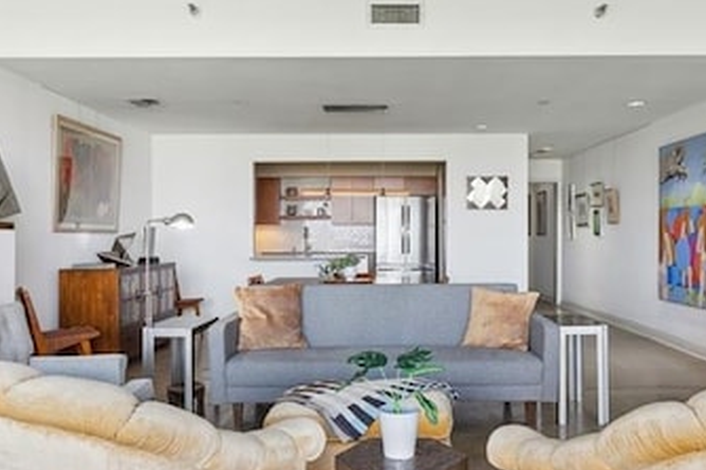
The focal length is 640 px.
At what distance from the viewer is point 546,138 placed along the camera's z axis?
8.21 meters

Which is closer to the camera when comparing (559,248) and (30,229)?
(30,229)

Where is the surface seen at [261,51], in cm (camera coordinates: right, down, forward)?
(-65, -132, 466)

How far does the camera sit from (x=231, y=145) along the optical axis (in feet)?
26.7

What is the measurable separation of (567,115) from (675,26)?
7.50ft

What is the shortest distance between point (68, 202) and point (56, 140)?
575mm

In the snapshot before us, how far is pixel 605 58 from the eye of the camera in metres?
4.59

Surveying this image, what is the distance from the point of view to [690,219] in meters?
6.11

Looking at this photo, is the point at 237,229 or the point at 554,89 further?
the point at 237,229

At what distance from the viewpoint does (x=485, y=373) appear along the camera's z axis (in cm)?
386

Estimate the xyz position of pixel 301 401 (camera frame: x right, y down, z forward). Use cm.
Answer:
(-25, 81, 311)

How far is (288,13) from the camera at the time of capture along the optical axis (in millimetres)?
4614

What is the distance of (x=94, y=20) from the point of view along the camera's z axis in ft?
15.5

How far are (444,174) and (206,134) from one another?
3037mm

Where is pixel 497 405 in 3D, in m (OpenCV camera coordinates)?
(1.03, 1.20, 4.43)

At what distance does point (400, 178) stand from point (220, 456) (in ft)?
23.0

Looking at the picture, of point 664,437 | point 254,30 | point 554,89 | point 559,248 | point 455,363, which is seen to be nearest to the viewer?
point 664,437

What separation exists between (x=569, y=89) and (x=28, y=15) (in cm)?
436

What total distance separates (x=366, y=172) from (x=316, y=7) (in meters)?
3.82

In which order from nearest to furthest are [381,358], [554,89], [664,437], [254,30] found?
[664,437]
[381,358]
[254,30]
[554,89]

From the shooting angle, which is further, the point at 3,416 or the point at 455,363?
the point at 455,363

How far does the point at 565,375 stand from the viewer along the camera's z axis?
4.04m

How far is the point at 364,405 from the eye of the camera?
117 inches
